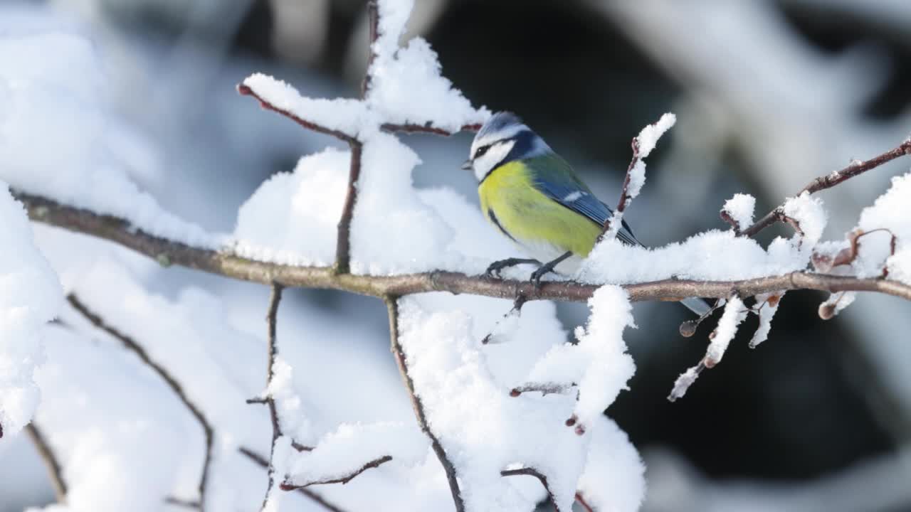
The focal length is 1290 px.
Distance of the thin twig at pixel (163, 375) from the lens?
[A] 27 cm
[B] 47 cm
Answer: B
How far away from the viewer does the blue tit sit?
[A] 33 cm
[B] 58 cm
Answer: B
which is deeper the spot at pixel (452, 360) or the spot at pixel (786, 260)
[A] the spot at pixel (786, 260)
[B] the spot at pixel (452, 360)
Answer: B
How far away from the viewer does the spot at pixel (388, 58) sit?
[A] 88 cm
[B] 24 cm
[C] 57 cm
[D] 37 cm
Answer: D
